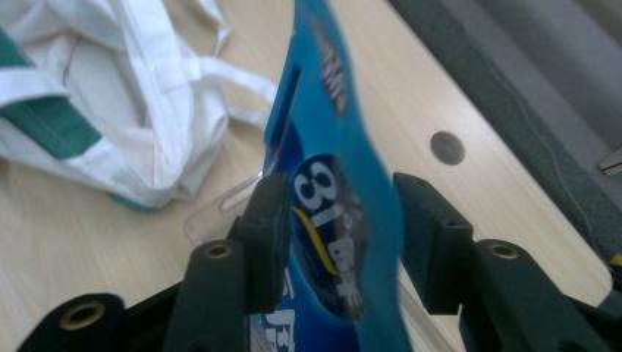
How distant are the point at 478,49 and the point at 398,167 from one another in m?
1.427

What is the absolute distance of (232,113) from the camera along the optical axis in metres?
0.355

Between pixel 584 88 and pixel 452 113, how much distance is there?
1616mm

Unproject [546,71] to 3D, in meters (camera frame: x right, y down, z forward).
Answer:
(1.145, -0.509, 1.534)

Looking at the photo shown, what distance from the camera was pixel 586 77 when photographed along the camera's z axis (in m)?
1.576

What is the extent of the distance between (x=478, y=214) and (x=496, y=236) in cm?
3.2

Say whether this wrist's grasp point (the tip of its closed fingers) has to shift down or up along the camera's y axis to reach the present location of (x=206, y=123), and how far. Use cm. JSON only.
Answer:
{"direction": "up", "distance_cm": 5.4}

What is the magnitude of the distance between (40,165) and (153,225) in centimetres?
10.3

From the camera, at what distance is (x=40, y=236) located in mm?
290

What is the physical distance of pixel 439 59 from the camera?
1.419m

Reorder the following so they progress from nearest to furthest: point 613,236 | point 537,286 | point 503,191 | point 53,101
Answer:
point 537,286 → point 53,101 → point 503,191 → point 613,236

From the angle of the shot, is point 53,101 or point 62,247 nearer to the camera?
point 53,101

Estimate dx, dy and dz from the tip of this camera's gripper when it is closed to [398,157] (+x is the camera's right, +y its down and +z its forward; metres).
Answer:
(0.101, -0.029, 0.286)

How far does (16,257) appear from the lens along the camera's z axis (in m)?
0.281

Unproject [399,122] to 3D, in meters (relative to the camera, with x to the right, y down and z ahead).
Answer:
(0.118, -0.070, 0.419)

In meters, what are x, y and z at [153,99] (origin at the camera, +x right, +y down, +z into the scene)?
(-0.140, -0.069, 0.283)

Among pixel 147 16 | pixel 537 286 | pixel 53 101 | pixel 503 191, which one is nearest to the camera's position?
pixel 537 286

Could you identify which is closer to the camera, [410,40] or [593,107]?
[410,40]

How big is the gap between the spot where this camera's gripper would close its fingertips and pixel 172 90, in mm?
229

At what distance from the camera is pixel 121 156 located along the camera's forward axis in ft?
0.801

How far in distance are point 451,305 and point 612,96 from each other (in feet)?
6.969

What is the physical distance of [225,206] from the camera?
0.334m

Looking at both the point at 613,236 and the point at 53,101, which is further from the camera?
the point at 613,236

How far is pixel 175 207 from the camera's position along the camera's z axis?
0.323 meters

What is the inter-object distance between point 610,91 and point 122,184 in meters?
2.148

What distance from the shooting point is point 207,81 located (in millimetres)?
285

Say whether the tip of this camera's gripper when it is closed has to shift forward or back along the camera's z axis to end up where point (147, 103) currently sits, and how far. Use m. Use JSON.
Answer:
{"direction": "forward", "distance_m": 0.171}
